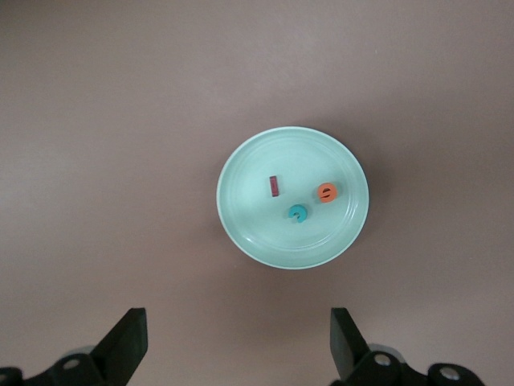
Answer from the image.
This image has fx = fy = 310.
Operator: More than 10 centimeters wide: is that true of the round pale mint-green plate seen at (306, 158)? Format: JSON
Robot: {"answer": true}
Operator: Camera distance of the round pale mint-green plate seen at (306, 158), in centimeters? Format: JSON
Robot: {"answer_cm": 40.7}
